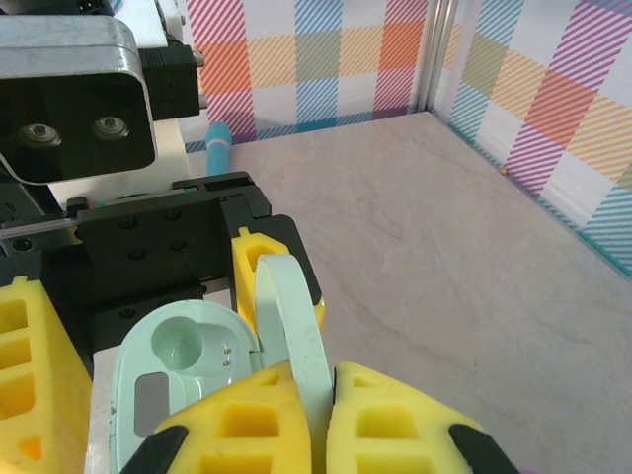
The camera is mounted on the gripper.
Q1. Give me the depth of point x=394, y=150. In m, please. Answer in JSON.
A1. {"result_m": 0.712}

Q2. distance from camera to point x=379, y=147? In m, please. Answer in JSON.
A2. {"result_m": 0.717}

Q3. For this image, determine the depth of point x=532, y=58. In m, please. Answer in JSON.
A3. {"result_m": 0.592}

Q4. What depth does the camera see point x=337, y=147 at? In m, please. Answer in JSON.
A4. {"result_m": 0.715}

